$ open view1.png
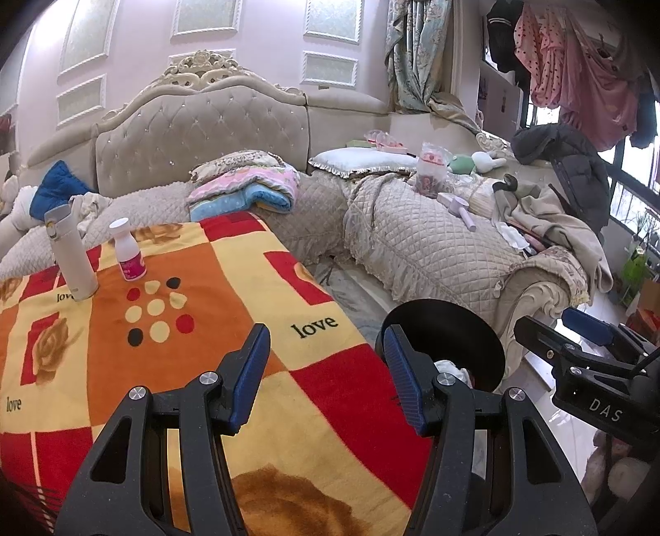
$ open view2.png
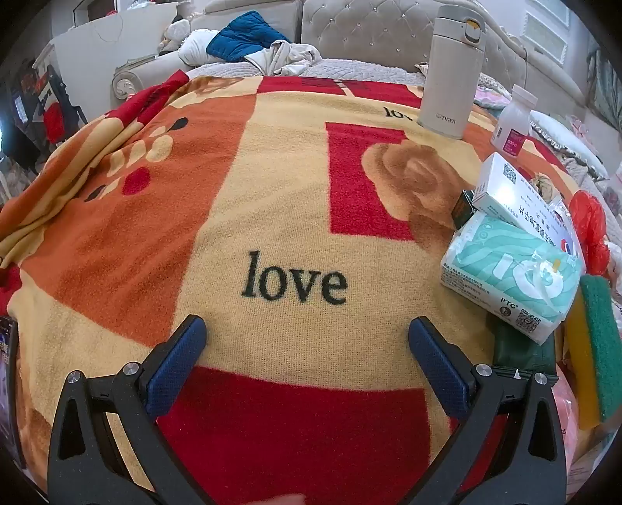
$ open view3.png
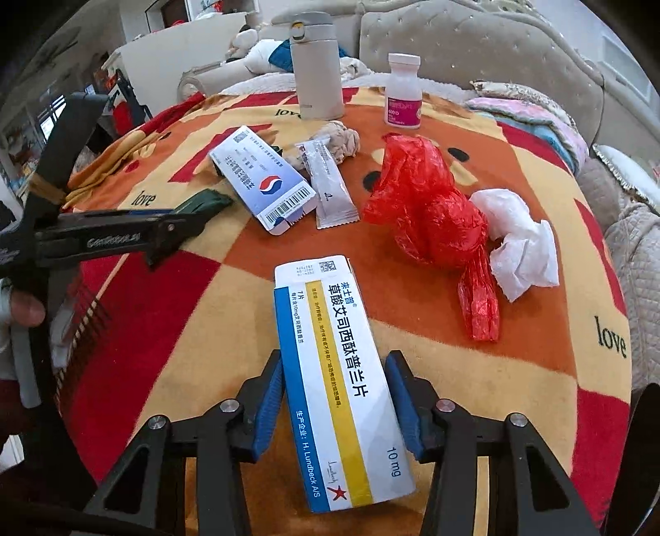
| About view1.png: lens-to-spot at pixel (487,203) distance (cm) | 96 |
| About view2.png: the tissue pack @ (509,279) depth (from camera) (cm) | 8 |
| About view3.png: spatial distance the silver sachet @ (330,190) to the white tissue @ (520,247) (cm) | 13 |
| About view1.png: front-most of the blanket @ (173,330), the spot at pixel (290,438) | spot at pixel (290,438) |
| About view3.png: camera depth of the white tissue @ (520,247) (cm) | 12 |
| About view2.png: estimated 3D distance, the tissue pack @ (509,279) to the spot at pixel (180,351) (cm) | 15 |
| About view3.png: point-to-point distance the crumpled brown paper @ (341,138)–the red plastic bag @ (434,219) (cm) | 13 |
